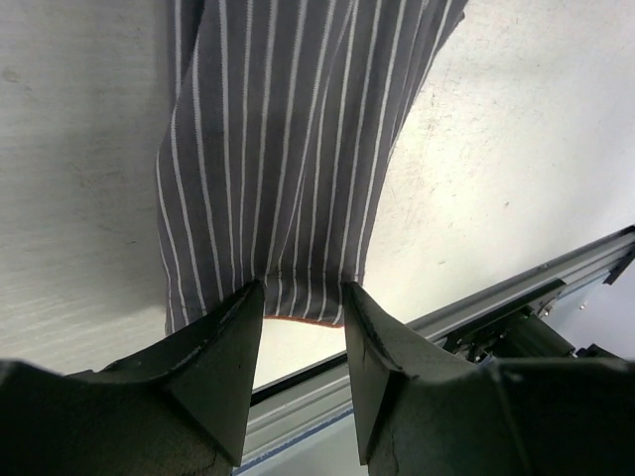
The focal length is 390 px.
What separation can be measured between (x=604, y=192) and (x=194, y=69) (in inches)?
15.05

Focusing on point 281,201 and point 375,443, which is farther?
point 281,201

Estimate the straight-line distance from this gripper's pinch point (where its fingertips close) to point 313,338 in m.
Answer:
0.08

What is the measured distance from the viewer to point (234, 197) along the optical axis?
0.402ft

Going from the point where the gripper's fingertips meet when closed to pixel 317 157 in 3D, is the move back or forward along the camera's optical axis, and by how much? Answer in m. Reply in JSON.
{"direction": "back", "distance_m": 0.018}

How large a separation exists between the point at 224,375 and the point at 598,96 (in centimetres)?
26.4

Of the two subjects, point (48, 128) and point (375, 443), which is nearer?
point (375, 443)

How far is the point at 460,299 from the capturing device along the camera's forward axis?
1.036 ft

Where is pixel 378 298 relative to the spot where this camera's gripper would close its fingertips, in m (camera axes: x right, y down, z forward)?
(0.043, 0.017, 0.087)

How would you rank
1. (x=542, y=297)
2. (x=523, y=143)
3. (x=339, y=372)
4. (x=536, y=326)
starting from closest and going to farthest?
(x=523, y=143)
(x=339, y=372)
(x=536, y=326)
(x=542, y=297)

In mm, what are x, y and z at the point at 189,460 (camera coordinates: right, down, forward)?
(-23, 40, 71)

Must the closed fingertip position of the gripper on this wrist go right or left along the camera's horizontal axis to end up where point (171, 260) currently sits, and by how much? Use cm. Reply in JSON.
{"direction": "left", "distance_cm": 4.2}

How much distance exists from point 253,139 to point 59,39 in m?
0.05

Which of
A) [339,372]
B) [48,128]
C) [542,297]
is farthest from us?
[542,297]

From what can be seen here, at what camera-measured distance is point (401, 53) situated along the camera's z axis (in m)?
0.12

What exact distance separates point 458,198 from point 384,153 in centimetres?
9.4

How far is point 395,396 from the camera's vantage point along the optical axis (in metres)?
0.05

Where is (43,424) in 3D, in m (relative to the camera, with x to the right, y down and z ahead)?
(-0.026, 0.018, 0.037)

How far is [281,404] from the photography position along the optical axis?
0.26 meters

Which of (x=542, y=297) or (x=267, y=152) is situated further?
(x=542, y=297)

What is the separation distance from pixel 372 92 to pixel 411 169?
6.1cm

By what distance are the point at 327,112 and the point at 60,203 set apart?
8.2 centimetres

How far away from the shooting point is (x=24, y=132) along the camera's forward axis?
0.09 m

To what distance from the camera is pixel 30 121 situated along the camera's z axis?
0.09m

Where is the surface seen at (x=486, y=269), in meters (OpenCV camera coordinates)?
(0.134, 0.021, 0.304)

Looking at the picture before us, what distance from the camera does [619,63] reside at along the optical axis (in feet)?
0.72

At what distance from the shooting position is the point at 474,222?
0.24m
